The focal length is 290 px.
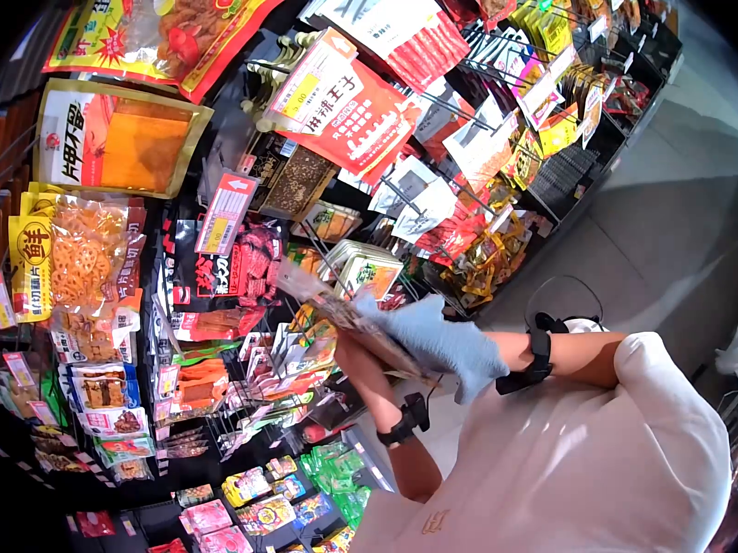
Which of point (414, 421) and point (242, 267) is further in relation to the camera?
point (242, 267)

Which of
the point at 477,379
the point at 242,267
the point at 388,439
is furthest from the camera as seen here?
the point at 242,267

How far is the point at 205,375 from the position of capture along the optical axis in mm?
718

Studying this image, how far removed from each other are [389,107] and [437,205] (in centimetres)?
26.4

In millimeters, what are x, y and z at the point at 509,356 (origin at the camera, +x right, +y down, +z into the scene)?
(156, 87, 280)

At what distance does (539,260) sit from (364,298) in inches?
42.26

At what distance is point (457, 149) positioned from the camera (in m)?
0.519

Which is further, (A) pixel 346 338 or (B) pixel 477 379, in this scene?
(A) pixel 346 338

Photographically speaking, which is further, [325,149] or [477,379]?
[325,149]

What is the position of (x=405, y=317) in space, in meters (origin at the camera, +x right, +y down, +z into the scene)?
(0.039, 0.044, 0.301)

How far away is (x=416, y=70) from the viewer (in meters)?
0.407

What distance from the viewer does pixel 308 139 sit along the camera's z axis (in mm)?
396

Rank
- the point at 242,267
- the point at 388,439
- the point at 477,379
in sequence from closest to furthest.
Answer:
the point at 477,379 < the point at 388,439 < the point at 242,267

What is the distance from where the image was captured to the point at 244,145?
462 millimetres

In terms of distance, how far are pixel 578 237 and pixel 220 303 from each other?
1383 mm

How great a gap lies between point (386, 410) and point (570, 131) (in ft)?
3.292

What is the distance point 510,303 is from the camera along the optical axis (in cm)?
119.1

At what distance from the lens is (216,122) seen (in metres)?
0.432

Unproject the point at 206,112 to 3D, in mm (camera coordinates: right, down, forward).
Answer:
(-202, -209, 268)

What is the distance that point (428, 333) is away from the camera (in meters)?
0.286

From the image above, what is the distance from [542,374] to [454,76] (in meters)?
0.778

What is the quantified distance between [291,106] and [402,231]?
42.1 cm

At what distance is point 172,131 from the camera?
26.0cm
